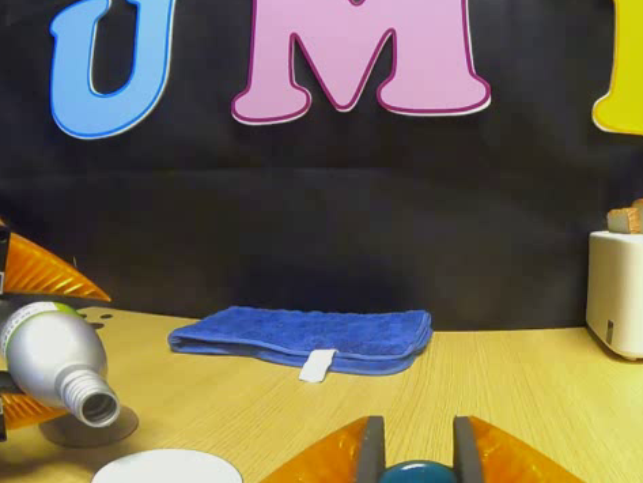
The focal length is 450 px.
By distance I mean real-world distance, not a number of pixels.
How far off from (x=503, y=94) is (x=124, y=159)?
0.636 metres

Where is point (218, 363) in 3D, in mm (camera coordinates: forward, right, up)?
(559, -145, -184)

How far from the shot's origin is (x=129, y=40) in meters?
0.639

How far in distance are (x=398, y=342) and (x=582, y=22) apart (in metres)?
0.576

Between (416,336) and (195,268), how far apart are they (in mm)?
405

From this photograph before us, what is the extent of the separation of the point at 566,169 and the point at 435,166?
193 millimetres

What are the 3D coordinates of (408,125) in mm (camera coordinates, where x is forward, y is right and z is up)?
(585, 118, 185)

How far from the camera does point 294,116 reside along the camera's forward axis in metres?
0.620

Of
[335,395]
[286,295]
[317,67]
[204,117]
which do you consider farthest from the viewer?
[286,295]

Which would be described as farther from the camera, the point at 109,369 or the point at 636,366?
the point at 109,369

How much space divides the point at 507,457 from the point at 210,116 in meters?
0.666

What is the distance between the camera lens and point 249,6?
585 millimetres

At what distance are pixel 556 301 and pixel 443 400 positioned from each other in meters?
0.329

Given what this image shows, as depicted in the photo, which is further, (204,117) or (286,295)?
(286,295)

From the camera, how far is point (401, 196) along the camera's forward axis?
62.0cm

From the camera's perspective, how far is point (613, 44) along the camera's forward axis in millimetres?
458

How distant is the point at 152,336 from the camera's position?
68.8 cm

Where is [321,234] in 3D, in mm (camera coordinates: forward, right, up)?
(670, -1, 12)

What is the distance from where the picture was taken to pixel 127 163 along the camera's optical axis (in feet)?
2.350

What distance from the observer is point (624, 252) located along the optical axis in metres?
0.414

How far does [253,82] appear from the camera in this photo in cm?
61.7

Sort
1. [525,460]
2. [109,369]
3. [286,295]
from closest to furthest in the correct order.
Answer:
1. [525,460]
2. [109,369]
3. [286,295]

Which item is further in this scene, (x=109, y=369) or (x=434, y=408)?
(x=109, y=369)
